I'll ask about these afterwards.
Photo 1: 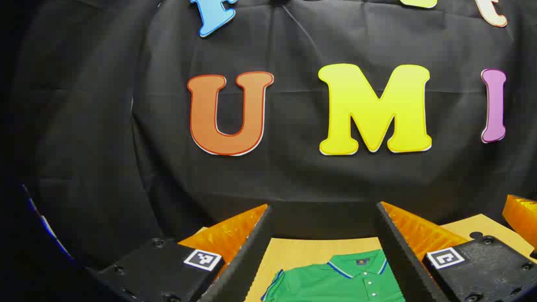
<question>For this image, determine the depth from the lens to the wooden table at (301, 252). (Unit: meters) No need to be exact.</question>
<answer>0.56m</answer>
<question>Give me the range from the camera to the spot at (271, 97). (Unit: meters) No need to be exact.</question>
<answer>0.59m</answer>
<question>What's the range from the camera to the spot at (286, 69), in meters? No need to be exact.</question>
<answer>0.56m</answer>
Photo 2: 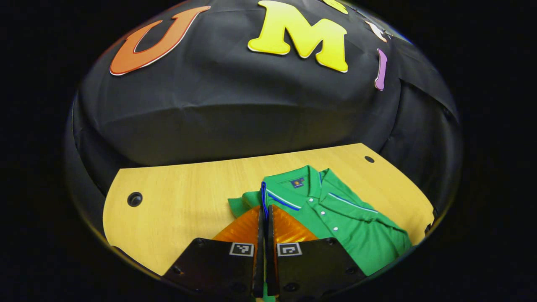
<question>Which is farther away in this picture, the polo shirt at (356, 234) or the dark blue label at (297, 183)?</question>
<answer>The dark blue label</answer>
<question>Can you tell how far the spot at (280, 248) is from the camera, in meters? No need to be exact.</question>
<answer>0.06m</answer>
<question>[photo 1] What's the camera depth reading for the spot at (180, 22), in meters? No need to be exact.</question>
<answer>0.63m</answer>
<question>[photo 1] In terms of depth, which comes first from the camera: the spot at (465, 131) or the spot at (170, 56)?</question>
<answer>The spot at (465, 131)</answer>
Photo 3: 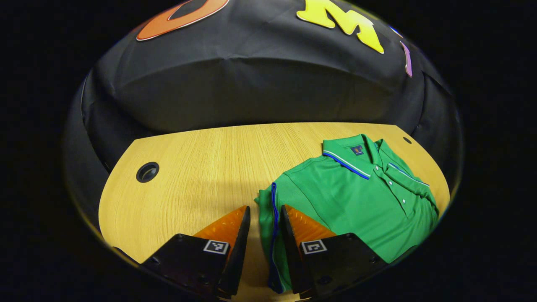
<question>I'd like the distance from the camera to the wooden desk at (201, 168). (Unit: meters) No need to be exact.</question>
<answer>0.18m</answer>
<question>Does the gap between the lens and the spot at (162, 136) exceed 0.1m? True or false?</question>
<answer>True</answer>
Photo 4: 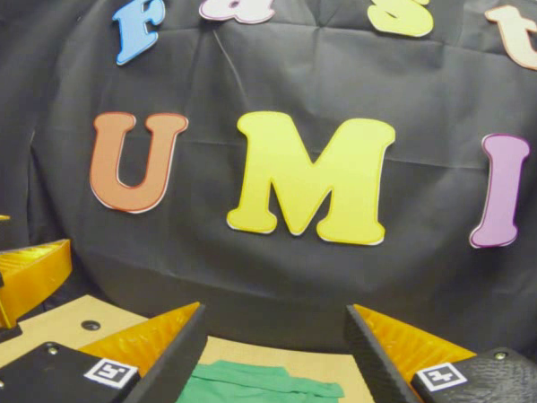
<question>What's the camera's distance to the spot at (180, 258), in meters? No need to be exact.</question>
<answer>0.67m</answer>
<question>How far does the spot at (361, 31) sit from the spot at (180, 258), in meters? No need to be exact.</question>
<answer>0.81m</answer>
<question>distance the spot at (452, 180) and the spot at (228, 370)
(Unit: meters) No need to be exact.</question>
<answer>0.70m</answer>
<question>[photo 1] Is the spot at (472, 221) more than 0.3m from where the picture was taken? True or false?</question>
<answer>True</answer>
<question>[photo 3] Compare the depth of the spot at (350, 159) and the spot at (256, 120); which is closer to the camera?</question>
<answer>The spot at (350, 159)</answer>
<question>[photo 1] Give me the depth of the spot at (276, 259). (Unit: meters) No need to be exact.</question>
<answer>0.54m</answer>
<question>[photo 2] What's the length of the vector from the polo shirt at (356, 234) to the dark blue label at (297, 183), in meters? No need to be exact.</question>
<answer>0.20m</answer>
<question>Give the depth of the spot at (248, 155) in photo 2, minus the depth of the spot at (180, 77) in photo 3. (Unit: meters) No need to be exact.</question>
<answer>0.21m</answer>
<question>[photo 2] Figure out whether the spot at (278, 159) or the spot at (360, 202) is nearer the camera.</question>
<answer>The spot at (360, 202)</answer>
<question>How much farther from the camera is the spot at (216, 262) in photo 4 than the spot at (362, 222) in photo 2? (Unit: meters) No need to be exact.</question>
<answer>0.46m</answer>
